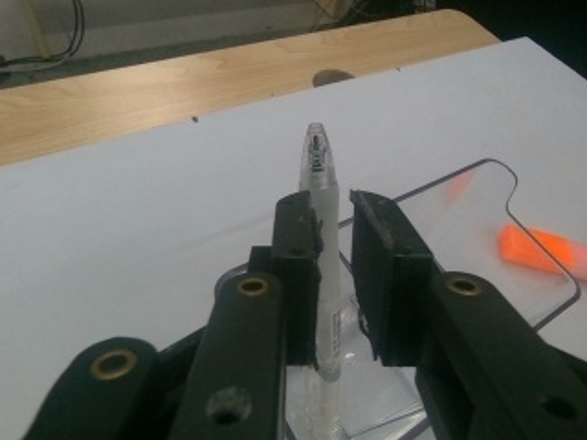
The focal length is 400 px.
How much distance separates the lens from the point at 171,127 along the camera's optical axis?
0.286 meters

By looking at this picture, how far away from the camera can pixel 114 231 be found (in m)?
0.232

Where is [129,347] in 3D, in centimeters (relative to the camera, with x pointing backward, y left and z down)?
(-6.4, 2.6, 2.1)

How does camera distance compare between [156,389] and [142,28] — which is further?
[142,28]

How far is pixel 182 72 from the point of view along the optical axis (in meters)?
0.355

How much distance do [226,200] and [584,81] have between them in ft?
1.330

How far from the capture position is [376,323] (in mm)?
84

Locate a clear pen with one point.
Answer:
(318, 175)

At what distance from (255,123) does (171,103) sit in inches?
3.19

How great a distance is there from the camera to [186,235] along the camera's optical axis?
0.238 metres

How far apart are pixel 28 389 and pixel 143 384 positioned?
0.166 meters

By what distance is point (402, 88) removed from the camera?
1.175 feet

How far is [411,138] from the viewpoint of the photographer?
321mm

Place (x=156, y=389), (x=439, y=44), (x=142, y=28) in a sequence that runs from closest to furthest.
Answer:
(x=156, y=389) → (x=439, y=44) → (x=142, y=28)

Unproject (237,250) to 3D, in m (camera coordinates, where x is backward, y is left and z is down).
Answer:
(-0.237, 0.033, 0.018)

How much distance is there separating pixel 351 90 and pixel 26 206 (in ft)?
0.844

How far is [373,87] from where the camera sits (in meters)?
0.353

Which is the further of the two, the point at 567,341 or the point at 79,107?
the point at 79,107
